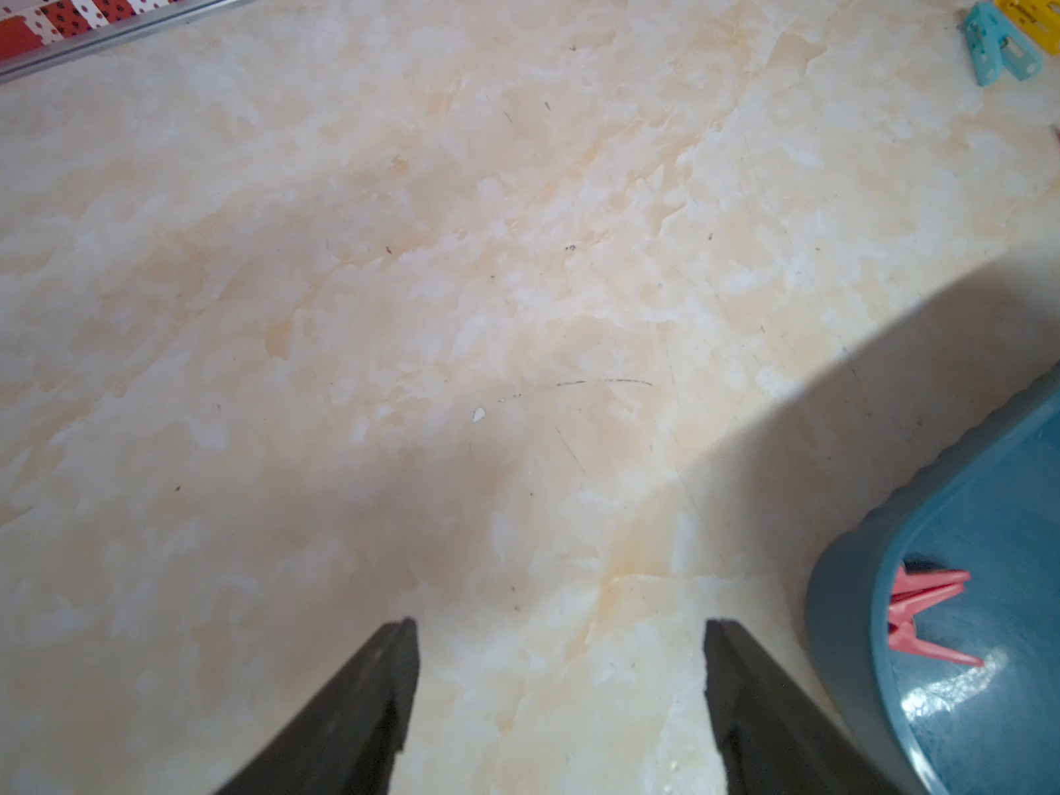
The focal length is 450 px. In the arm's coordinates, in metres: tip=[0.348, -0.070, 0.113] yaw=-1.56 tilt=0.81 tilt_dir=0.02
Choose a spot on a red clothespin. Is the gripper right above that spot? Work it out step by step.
Red clothespin: at (918, 591)
Where the gripper would land: (558, 602)
Offset right in the picture ≈ 0.150 m
Offset up in the picture ≈ 0.004 m
Picture right, in the arm's axes = (cos(yaw), sin(yaw)) = (cos(-1.56), sin(-1.56)) = (0.011, -1.000)
Picture up, in the arm's axes = (-sin(yaw), cos(yaw)) = (1.000, 0.011)
Move = offset right · picture right + offset up · picture up = 0.150 · (0.011, -1.000) + 0.004 · (1.000, 0.011) = (0.006, -0.150) m
Goal = tip + move = (0.348, -0.070) + (0.006, -0.150) = (0.354, -0.220) m
Length of the move = √(0.006² + (-0.150)²) = 0.150 m
Lined up (within 0.02 m)? 0.150 ≥ 0.02, so no
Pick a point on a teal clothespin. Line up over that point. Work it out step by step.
Teal clothespin: at (1002, 45)
Where the gripper would land: (558, 602)
Offset right in the picture ≈ 0.275 m
Offset up in the picture ≈ 0.297 m
Picture right, in the arm's axes = (cos(yaw), sin(yaw)) = (cos(-1.56), sin(-1.56)) = (0.011, -1.000)
Picture up, in the arm's axes = (-sin(yaw), cos(yaw)) = (1.000, 0.011)
Move = offset right · picture right + offset up · picture up = 0.275 · (0.011, -1.000) + 0.297 · (1.000, 0.011) = (0.300, -0.272) m
Goal = tip + move = (0.348, -0.070) + (0.300, -0.272) = (0.648, -0.342) m
Length of the move = √(0.300² + (-0.272)²) = 0.405 m
Lined up to begin with (within 0.02 m)? 0.405 ≥ 0.02, so no
